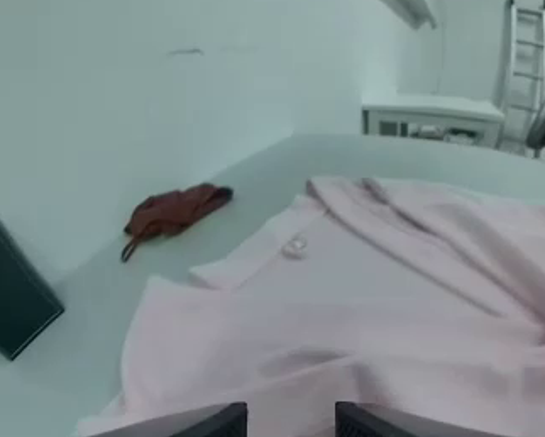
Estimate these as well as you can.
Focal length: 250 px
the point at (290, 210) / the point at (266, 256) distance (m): 0.085
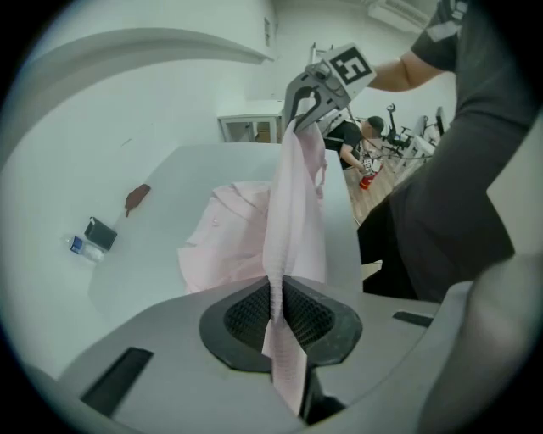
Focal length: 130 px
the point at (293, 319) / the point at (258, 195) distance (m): 0.373
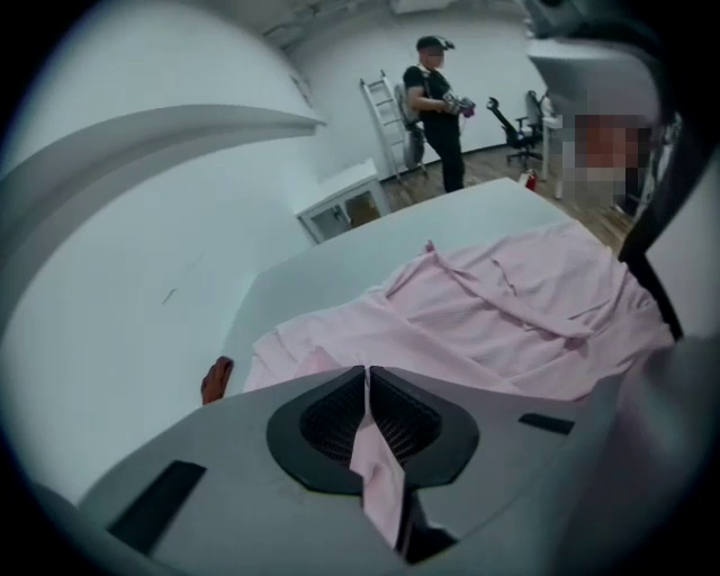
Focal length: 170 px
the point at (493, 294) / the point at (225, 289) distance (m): 0.751
